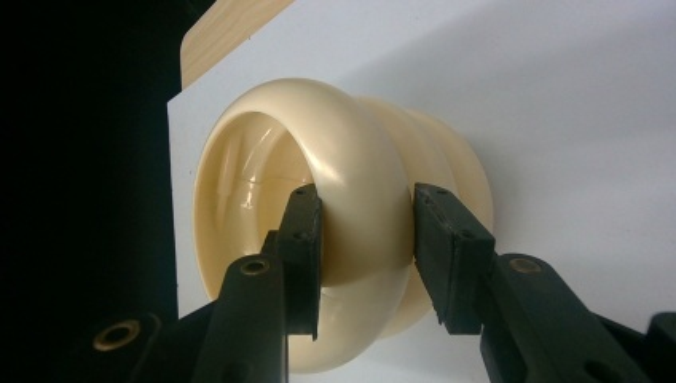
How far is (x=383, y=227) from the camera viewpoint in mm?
91

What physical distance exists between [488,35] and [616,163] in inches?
3.32

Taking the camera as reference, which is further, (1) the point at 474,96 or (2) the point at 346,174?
(1) the point at 474,96

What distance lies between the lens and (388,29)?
21.7cm

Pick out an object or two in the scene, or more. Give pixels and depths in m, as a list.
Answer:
- cup (343,240): 0.092 m

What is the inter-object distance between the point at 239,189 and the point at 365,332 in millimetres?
92

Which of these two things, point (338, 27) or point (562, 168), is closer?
point (562, 168)

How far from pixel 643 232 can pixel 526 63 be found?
8.7 cm

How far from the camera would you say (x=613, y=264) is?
0.462 feet

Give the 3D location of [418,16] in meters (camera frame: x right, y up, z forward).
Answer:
(0.048, 0.102, 0.202)

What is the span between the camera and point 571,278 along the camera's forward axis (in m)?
0.15

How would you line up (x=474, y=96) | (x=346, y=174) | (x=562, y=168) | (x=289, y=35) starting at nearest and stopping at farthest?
(x=346, y=174) < (x=562, y=168) < (x=474, y=96) < (x=289, y=35)

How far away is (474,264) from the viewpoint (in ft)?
0.23

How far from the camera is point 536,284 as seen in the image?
0.205ft

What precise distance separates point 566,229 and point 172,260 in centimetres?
46.3

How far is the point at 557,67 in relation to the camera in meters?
0.15

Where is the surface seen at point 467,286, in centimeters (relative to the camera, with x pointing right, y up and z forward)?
(2.7, -2.0, 7.2)

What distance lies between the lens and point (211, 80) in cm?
38.1
